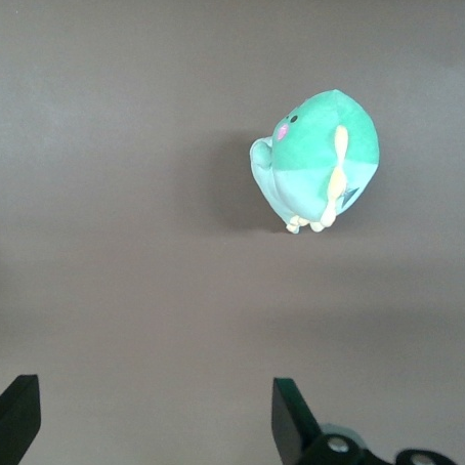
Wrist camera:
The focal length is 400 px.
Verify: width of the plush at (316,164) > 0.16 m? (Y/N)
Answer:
N
